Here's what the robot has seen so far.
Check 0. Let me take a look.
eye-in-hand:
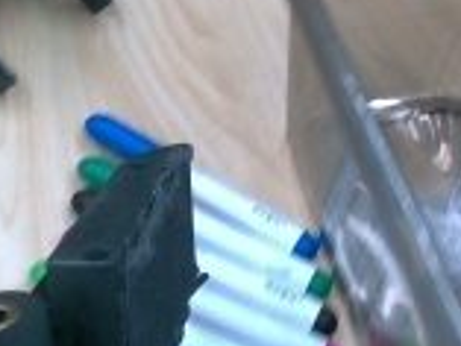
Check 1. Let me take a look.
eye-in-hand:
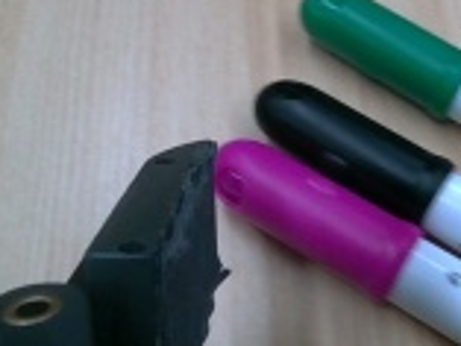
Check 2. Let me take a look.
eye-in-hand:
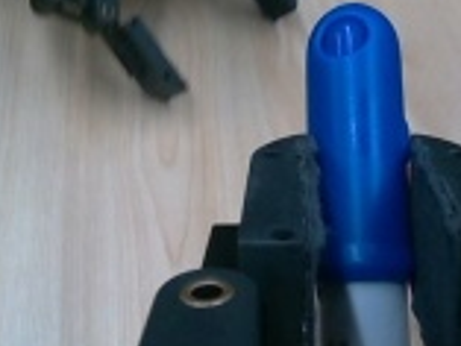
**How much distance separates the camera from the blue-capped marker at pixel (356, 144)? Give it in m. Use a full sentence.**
The blue-capped marker at pixel (356, 144) sits 0.093 metres from the camera.

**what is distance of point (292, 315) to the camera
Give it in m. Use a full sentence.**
The camera sees point (292, 315) at a depth of 0.071 metres.

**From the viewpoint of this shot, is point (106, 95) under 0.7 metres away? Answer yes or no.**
yes

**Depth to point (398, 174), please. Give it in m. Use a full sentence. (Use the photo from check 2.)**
From where the picture was taken, point (398, 174) is about 0.093 metres away.

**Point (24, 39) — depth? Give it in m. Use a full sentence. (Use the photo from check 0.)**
From where the picture was taken, point (24, 39) is about 0.386 metres away.

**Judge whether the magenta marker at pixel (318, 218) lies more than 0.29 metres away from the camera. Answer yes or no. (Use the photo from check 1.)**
no

